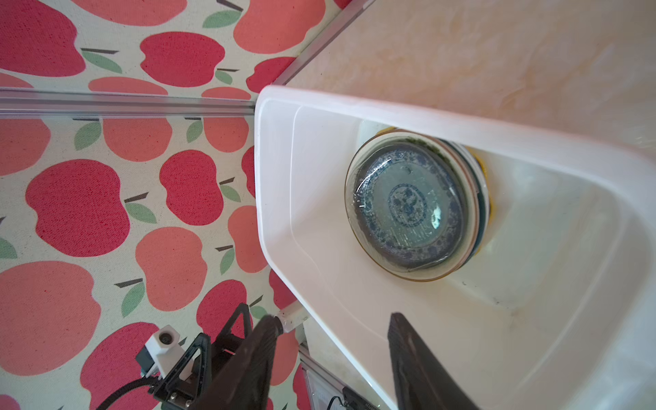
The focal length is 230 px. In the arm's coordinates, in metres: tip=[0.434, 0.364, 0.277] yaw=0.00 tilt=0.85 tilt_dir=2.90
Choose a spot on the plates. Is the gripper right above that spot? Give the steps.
Plates: pixel (408, 209)
Going straight down, the gripper lands at: (491, 210)
Error right in the picture: about -0.081 m
Error up in the picture: about -0.016 m
Picture right, in the arm's axes = (cos(yaw), sin(yaw)) = (cos(0.00), sin(0.00)) = (1.000, 0.000)
Picture up, in the arm's axes = (-sin(yaw), cos(yaw)) = (0.000, 1.000)
Move = error right * picture right + error up * picture up = -0.081 * (1.000, 0.000) + (-0.016) * (0.000, 1.000) = (-0.081, -0.016) m
Goal = tip + move = (0.434, 0.364) + (-0.081, -0.016) = (0.353, 0.348) m
Distance to move = sqrt((-0.081)^2 + (-0.016)^2) = 0.083 m
Lined up (within 0.02 m)? 0.083 >= 0.02, so no
